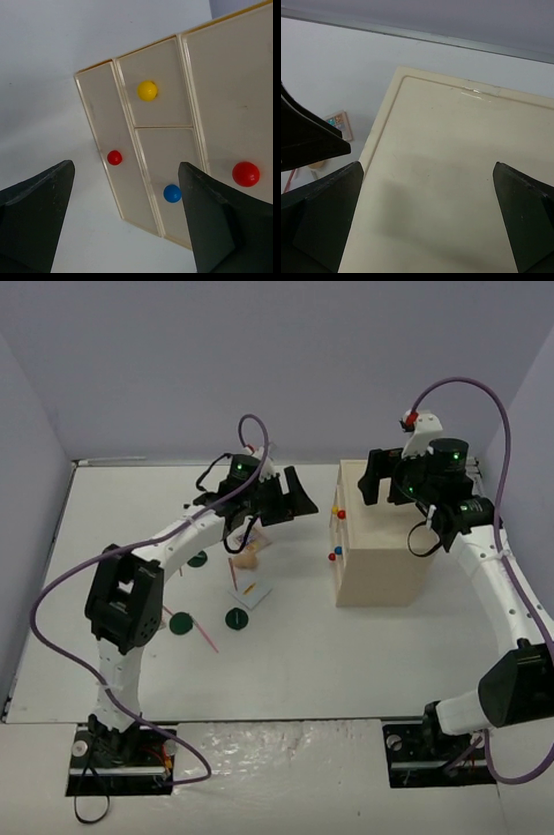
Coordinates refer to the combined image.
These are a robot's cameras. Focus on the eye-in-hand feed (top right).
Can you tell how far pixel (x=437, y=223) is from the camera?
Around 6.8 inches.
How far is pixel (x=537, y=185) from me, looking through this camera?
Around 3.8 inches.
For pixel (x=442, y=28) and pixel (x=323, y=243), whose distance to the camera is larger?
Pixel (x=442, y=28).
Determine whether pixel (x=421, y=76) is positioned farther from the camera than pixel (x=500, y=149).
Yes.
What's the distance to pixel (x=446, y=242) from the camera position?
Around 6.6 inches.
